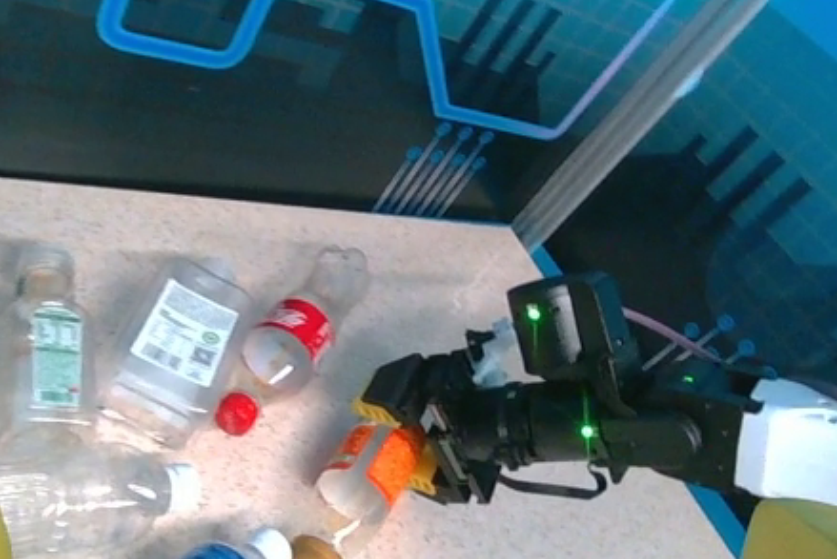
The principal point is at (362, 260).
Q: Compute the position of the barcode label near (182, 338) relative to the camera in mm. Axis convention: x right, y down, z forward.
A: (-131, 57, 542)
